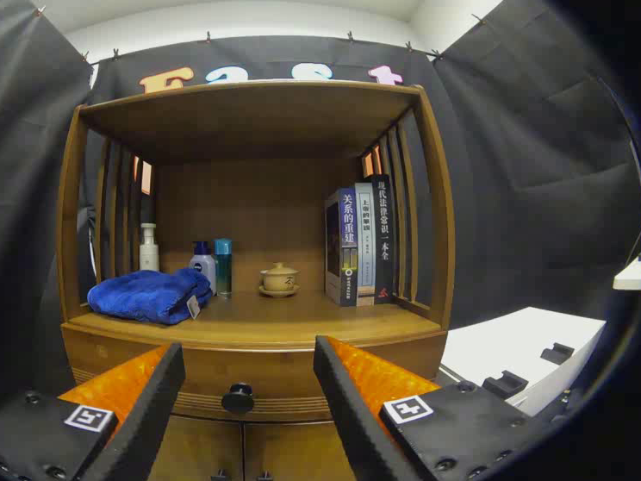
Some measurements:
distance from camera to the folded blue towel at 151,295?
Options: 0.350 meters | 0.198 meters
0.350 meters
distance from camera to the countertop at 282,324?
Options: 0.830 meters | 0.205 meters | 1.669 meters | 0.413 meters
0.413 meters
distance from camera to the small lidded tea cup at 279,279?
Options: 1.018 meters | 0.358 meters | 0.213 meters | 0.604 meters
0.604 meters
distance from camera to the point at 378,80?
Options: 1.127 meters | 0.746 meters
1.127 meters
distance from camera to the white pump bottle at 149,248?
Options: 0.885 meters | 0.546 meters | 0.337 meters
0.546 meters
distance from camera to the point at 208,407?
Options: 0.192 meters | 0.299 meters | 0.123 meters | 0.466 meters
0.299 meters
